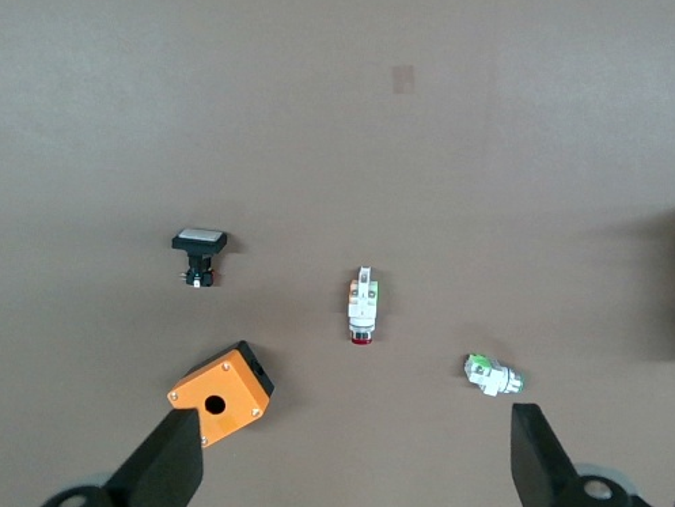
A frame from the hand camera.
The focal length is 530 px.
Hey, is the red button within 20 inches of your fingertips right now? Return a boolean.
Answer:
True
